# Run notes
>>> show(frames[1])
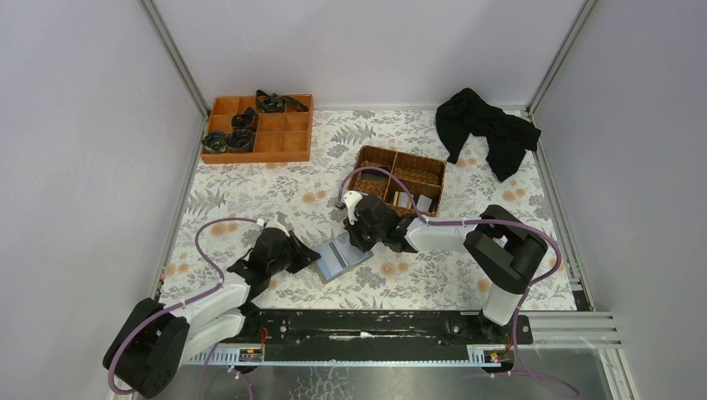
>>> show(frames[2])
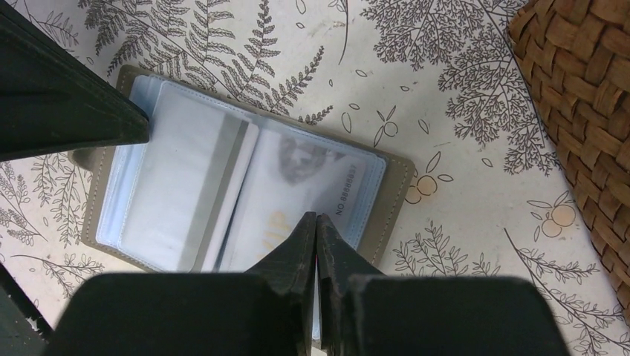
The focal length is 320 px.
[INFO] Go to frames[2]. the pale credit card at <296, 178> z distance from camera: 6 inches
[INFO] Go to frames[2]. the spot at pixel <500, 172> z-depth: 6 inches
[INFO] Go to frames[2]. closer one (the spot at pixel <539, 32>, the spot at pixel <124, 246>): The spot at pixel <539, 32>
